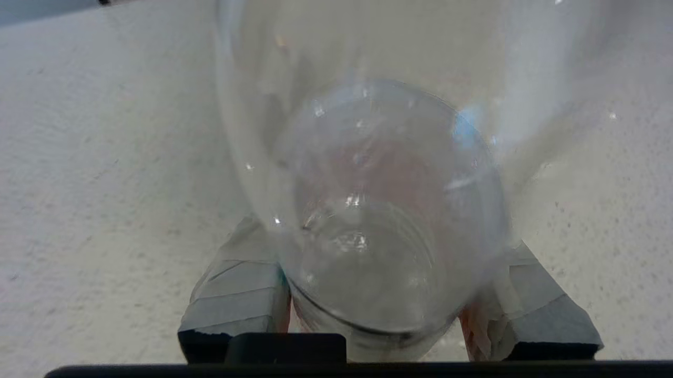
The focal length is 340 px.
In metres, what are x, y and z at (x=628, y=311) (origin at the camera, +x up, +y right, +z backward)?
(-0.061, 0.145, -0.166)

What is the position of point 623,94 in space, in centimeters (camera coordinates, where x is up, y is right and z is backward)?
(7.1, 21.4, -24.8)

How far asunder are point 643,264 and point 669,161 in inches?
3.38

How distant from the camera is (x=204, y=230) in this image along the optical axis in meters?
0.196

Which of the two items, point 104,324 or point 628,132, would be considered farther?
point 628,132

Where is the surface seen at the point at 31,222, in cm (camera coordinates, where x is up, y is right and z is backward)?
(-1.9, -17.3, -19.0)

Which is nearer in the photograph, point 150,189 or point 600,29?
point 150,189

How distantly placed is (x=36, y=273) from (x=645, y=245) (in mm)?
329

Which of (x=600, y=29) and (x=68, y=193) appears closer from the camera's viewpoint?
(x=68, y=193)

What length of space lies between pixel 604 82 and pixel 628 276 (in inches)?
6.28

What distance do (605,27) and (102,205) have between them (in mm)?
410

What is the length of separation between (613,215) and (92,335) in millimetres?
288

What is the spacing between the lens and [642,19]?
29.8cm

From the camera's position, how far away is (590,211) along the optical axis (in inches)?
7.78

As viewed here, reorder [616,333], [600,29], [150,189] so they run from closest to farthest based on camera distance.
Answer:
[616,333] → [150,189] → [600,29]

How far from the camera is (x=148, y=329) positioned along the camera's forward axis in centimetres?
16.6

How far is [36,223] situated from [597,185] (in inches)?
13.15

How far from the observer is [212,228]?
196 millimetres

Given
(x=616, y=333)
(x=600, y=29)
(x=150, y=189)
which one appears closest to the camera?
(x=616, y=333)

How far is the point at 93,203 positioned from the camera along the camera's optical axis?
20.0 cm

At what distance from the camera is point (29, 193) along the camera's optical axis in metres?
0.199

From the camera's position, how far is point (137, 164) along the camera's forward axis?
0.216m

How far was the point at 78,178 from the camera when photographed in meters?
0.208
